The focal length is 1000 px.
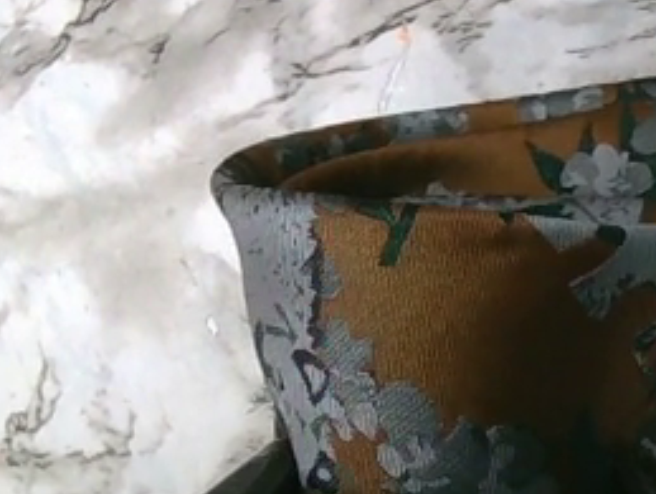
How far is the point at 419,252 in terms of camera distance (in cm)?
11.3

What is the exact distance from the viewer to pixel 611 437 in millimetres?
124

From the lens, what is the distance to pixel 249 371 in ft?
0.81

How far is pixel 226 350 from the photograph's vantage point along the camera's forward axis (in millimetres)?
250

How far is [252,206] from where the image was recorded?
13.0 centimetres

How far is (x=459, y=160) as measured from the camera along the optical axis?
0.547 feet

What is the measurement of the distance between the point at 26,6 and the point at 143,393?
0.339ft

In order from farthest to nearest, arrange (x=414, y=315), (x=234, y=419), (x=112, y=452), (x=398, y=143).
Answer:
(x=112, y=452) > (x=234, y=419) > (x=398, y=143) > (x=414, y=315)

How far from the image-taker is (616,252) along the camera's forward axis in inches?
4.45

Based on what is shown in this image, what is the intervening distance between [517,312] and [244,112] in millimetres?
140

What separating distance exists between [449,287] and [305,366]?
2.3cm

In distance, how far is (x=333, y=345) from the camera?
0.394ft

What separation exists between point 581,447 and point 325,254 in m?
0.04

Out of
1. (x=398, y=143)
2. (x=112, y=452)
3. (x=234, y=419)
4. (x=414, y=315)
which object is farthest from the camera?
(x=112, y=452)

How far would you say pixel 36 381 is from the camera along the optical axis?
0.943 feet

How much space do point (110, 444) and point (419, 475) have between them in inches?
6.73

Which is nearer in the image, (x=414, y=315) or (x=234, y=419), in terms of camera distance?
(x=414, y=315)

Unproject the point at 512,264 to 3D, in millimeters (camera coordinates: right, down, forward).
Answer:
(21, 2, 111)

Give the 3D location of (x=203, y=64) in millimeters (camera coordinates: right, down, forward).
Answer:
(-28, -42, 246)

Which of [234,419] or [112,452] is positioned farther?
[112,452]

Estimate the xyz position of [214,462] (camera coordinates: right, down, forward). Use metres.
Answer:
(-0.028, 0.054, 0.255)

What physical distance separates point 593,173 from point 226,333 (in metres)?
0.11
